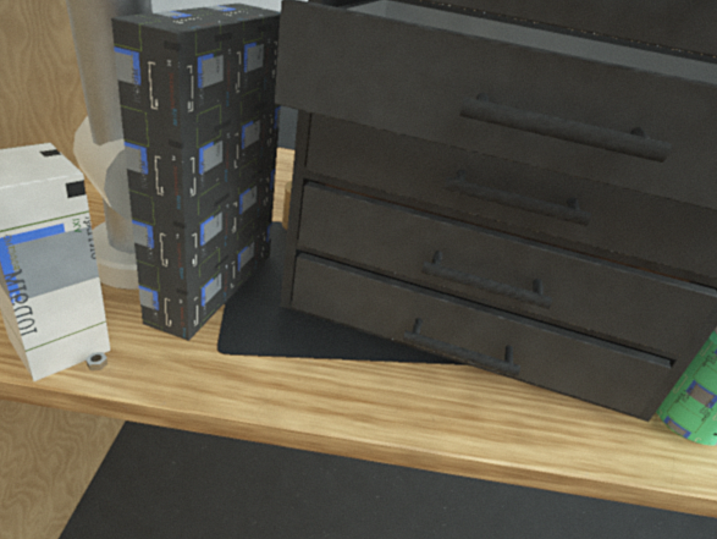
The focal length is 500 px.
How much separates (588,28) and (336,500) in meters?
1.07

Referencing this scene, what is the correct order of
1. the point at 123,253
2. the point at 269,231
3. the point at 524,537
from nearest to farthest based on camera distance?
the point at 123,253 < the point at 269,231 < the point at 524,537

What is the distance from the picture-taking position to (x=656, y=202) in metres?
0.41

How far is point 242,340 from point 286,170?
1.508 ft

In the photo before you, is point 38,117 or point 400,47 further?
point 38,117

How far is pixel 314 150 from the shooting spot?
0.47 metres

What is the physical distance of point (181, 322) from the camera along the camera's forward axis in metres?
0.51

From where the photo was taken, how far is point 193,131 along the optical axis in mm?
411

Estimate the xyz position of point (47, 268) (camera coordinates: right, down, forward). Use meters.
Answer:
(-0.255, -0.001, 0.405)

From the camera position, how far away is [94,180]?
1.682 ft

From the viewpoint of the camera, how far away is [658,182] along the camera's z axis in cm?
31.7

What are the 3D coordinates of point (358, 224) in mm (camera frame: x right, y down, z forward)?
(0, -44, 491)

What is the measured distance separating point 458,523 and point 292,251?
34.23 inches

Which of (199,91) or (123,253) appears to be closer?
(199,91)

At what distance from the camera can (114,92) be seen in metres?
0.47

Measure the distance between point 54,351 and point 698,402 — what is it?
0.61 meters

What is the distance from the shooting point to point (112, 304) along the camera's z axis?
54.8cm
